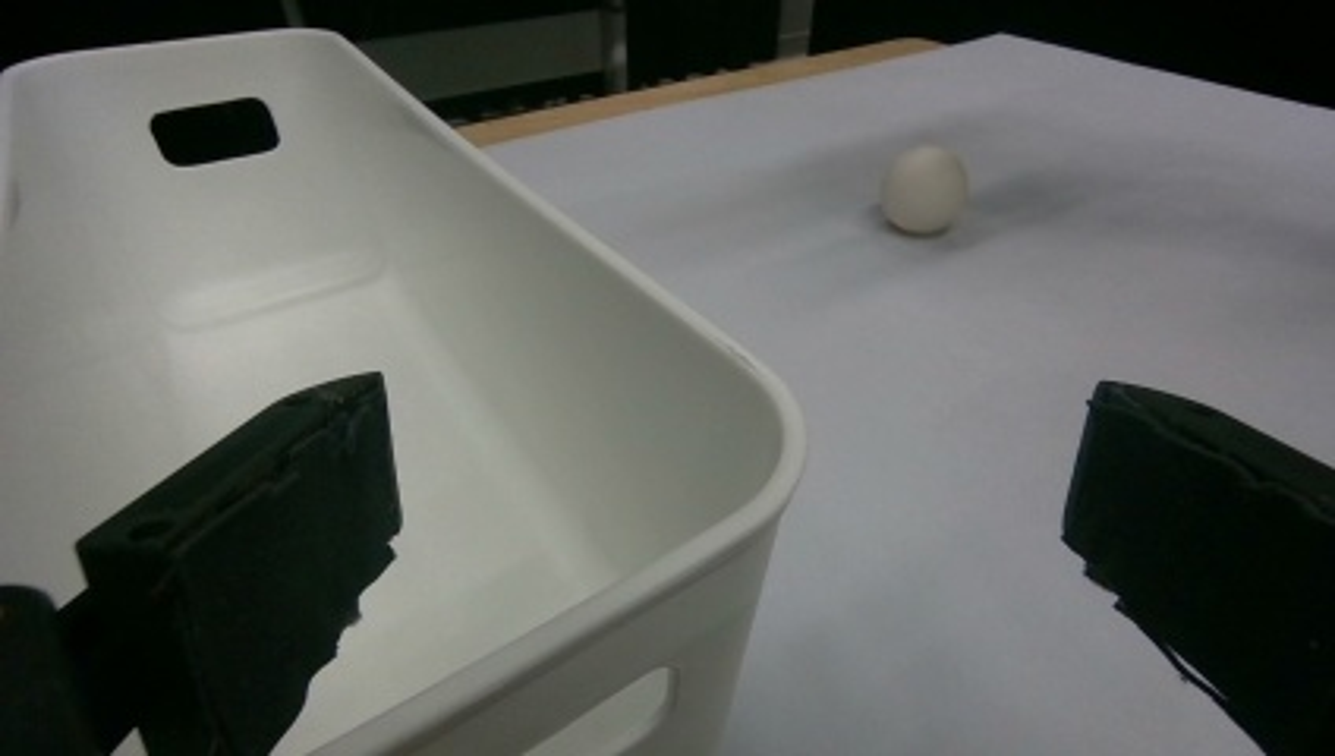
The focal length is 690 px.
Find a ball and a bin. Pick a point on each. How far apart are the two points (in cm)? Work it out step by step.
Ball: pixel (924, 190), depth: about 31.4 cm
Bin: pixel (473, 392), depth: about 23.1 cm
Gap across the image: about 20.5 cm
Depth gap = 31.4 - 23.1 = 8.3 cm
Total distance = sqrt(gap across the image^2 + depth gap^2) = sqrt(20.5^2 + 8.3^2) = 22.1 cm
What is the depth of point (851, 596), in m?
0.18
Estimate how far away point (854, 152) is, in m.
0.42
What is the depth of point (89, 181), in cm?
23.2
